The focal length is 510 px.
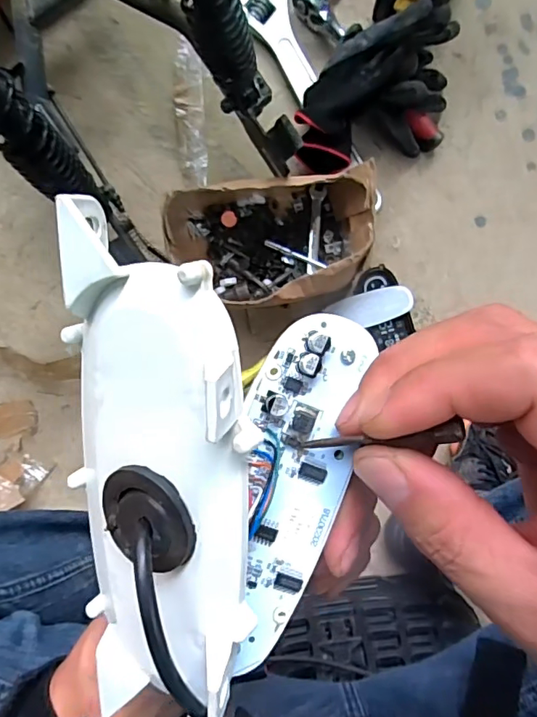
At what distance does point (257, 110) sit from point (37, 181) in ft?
0.796

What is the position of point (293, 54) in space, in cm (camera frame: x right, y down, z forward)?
(3.0, -36.7, 61.1)

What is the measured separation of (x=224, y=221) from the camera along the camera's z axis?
0.614 metres

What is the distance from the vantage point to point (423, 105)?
0.583 meters

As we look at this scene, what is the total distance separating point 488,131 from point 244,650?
66.1 centimetres

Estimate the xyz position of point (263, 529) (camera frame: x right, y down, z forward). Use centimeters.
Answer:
(-0.2, 5.3, 15.7)

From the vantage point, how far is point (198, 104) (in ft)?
2.050

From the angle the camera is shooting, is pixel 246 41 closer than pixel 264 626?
No

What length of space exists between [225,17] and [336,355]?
390mm

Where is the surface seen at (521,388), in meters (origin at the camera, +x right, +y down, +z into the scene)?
(0.055, 0.007, 0.110)

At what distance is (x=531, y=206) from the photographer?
0.627 metres

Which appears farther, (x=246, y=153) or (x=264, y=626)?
(x=246, y=153)

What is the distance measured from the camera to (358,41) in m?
0.563

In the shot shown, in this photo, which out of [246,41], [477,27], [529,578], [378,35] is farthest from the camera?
[477,27]

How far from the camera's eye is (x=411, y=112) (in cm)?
58.2

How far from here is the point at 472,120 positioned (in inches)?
24.65

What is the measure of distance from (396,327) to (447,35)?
1.095 ft

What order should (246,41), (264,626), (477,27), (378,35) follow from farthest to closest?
(477,27), (378,35), (246,41), (264,626)

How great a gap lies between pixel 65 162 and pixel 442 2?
1.466 feet

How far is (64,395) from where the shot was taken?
0.641m

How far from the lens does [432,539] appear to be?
13.4cm

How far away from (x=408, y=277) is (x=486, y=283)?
0.095m

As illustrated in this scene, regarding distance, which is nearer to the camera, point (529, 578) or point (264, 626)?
point (529, 578)
